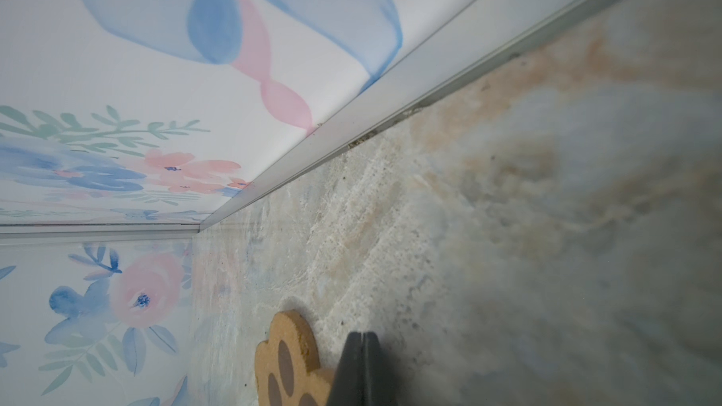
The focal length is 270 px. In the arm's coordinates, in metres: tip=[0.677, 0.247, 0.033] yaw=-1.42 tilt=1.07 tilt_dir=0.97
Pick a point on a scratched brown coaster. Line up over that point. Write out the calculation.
Scratched brown coaster: pixel (292, 379)
Spot straight below the gripper: (373, 343)
Offset right in the image ≈ -0.057 m
Offset up in the image ≈ -0.029 m
Image right, in the arm's axes = (cos(yaw), sin(yaw)) = (cos(-1.42), sin(-1.42)) = (0.150, -0.989)
Image up, in the arm's axes = (-sin(yaw), cos(yaw)) = (0.989, 0.150)
Move = offset right * image right + offset up * image up = -0.057 * (0.150, -0.989) + (-0.029) * (0.989, 0.150) = (-0.037, 0.052) m
New position = tip + move = (0.677, 0.247) + (-0.037, 0.052) = (0.640, 0.299) m
Distance to move = sqrt((-0.037)^2 + 0.052^2) = 0.064 m
Lined up already (within 0.02 m)? 0.064 >= 0.02, so no
